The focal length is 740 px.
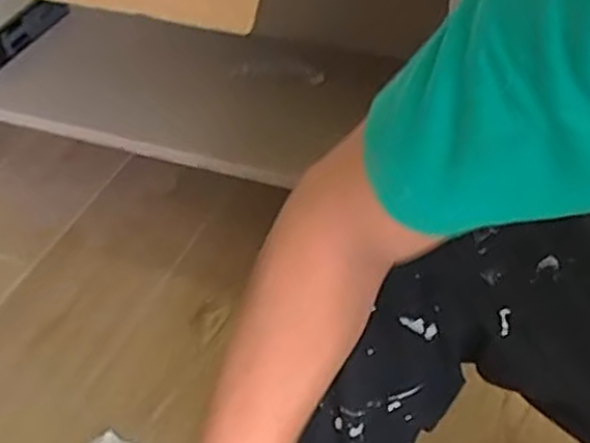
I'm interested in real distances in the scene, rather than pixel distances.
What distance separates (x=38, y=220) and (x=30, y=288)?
14.3 centimetres

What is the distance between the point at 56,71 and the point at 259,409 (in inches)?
29.09

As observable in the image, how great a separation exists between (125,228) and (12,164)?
9.18 inches

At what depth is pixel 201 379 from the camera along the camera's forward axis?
0.931 m

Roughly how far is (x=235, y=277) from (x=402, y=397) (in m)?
0.519

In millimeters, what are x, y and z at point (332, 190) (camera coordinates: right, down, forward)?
(22, -16, 418)

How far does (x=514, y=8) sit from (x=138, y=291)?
864 millimetres

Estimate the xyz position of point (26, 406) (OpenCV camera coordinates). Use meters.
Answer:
(-0.331, 0.231, 0.907)

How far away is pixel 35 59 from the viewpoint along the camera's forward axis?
3.484 ft

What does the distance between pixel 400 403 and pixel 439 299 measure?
9.3 centimetres

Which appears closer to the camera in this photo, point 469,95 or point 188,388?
point 469,95

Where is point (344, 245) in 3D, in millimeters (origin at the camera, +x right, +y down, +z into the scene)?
(28, 15, 409)

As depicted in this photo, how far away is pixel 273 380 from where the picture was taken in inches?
17.17

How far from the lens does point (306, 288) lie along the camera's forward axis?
1.372 feet

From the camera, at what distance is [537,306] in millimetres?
463

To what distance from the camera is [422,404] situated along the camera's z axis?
56.2 cm

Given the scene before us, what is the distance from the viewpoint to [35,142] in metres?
1.242

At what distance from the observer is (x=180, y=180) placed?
1.214 metres

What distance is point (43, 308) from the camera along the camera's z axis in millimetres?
1045
